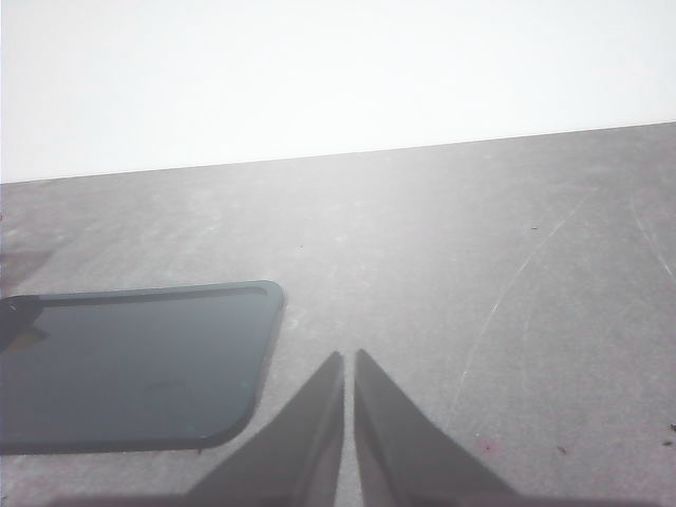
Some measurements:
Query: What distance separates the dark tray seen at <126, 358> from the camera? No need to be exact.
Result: ~344 millimetres
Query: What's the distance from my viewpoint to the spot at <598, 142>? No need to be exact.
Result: ~640 millimetres
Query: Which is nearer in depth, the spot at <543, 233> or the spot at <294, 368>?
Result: the spot at <294, 368>
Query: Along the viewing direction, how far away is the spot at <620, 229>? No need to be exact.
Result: ~435 millimetres
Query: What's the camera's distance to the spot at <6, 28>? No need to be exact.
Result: ~644 millimetres
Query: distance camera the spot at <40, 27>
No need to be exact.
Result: ~643 millimetres
